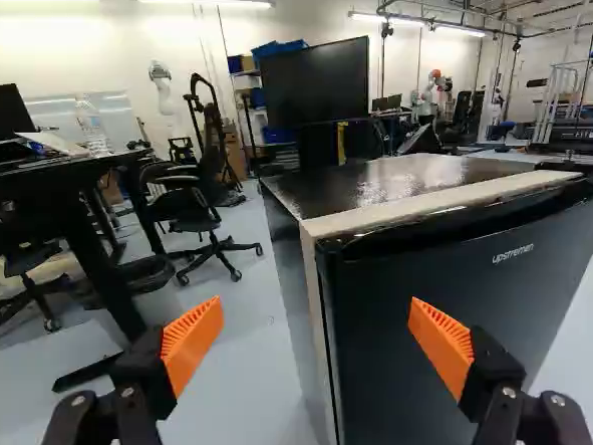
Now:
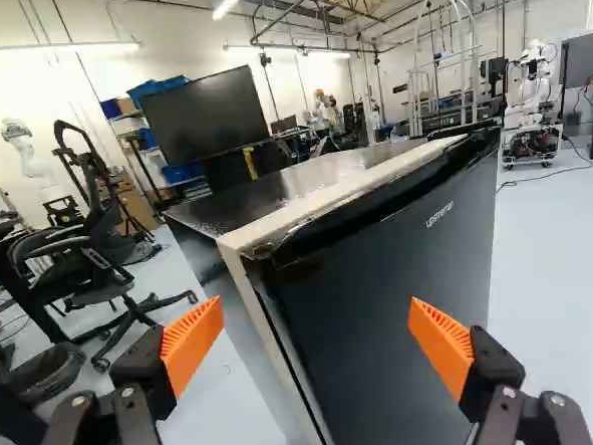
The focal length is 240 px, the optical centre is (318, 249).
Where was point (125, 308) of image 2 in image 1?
[209, 242]
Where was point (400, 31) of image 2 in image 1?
[557, 16]
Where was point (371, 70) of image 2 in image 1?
[507, 56]
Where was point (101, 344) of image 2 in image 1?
[186, 264]
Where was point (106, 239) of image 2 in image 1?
[209, 183]
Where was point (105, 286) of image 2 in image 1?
[200, 221]
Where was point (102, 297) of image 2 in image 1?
[195, 228]
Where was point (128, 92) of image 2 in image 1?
[252, 51]
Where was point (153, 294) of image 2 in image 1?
[230, 237]
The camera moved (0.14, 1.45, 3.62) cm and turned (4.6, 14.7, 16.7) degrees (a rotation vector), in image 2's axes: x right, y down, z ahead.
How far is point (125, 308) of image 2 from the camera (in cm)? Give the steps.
Same point in image 1: (209, 242)
Lens distortion: small
Without the rotation = (209, 242) rotated by (-4.6, -14.7, -16.7) degrees = (129, 309)
Shift in x = 129 - 125 = 4 px, too small to triangulate
Depth by eye: about 188.0 cm
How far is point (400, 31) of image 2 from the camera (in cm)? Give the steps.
Same point in image 1: (557, 16)
Lens distortion: too large to triangulate
Depth by eye: about 706.6 cm
